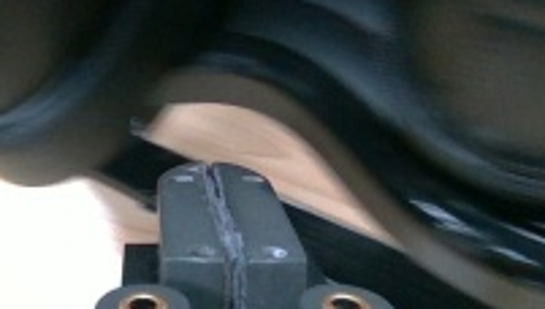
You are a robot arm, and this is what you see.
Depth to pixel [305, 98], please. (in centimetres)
The depth is 17.7 centimetres.
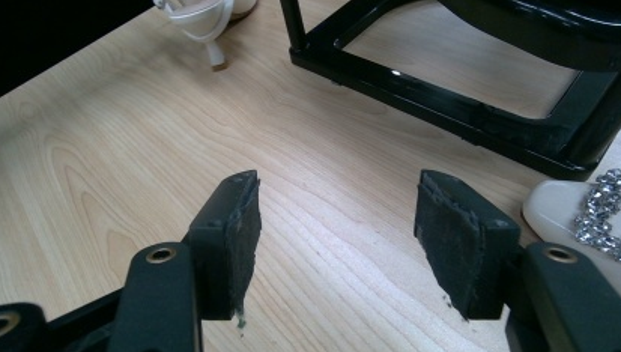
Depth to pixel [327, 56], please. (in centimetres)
The depth is 31.1 centimetres.
